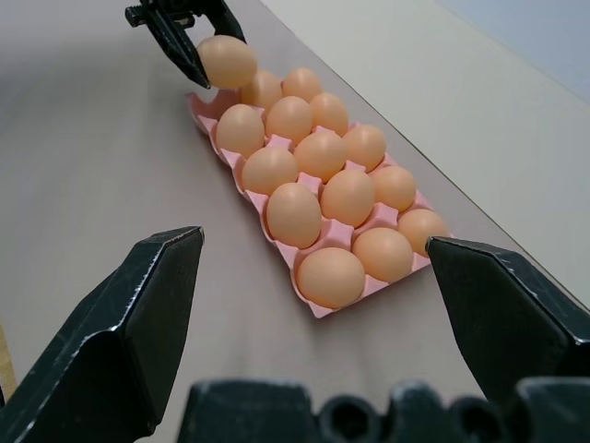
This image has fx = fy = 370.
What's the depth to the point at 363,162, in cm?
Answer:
approximately 30.6cm
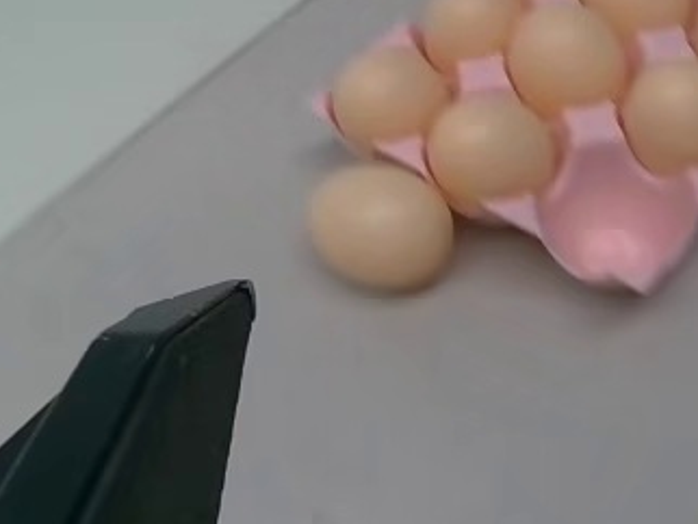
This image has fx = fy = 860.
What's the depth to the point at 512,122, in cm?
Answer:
approximately 26.2cm
